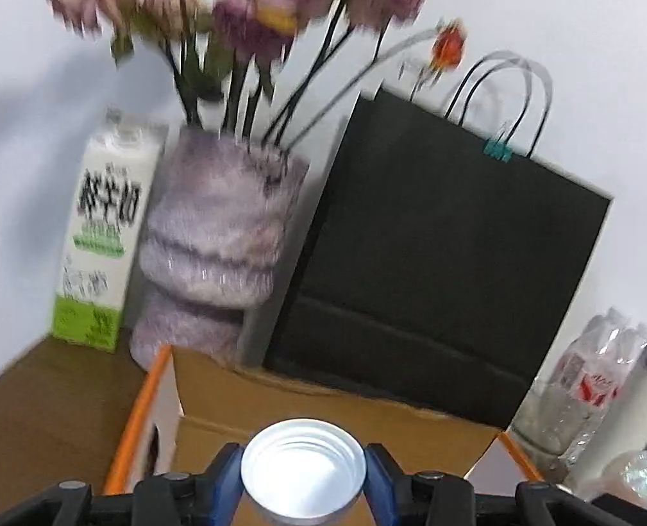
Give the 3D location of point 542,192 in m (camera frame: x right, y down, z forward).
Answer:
(0.206, -0.073, 0.419)

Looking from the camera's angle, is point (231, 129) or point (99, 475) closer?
point (99, 475)

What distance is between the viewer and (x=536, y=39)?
0.483 metres

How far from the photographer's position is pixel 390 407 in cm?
40.5

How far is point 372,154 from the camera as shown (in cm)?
40.9

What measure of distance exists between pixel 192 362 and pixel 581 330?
483mm

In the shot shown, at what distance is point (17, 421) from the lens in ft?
0.992

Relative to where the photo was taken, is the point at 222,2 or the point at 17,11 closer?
the point at 222,2

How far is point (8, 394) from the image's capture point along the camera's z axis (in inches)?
12.86

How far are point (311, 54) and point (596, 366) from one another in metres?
0.492

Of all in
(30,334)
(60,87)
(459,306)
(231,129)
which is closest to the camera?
(231,129)

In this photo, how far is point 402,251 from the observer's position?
42.6cm

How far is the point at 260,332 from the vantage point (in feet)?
1.743

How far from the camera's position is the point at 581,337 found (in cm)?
55.9

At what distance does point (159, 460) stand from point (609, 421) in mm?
470

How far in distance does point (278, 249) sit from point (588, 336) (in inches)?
16.21

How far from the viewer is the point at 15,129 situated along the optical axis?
49.3 centimetres

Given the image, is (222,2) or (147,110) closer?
(222,2)

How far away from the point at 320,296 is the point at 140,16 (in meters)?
0.284

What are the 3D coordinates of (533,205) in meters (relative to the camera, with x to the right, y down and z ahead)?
(0.197, -0.059, 0.421)

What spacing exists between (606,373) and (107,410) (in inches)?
22.20

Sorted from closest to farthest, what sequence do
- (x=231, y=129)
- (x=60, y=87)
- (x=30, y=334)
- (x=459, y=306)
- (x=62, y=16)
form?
(x=62, y=16)
(x=231, y=129)
(x=459, y=306)
(x=60, y=87)
(x=30, y=334)

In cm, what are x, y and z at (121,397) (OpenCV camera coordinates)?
(-18.1, 11.6, 38.9)
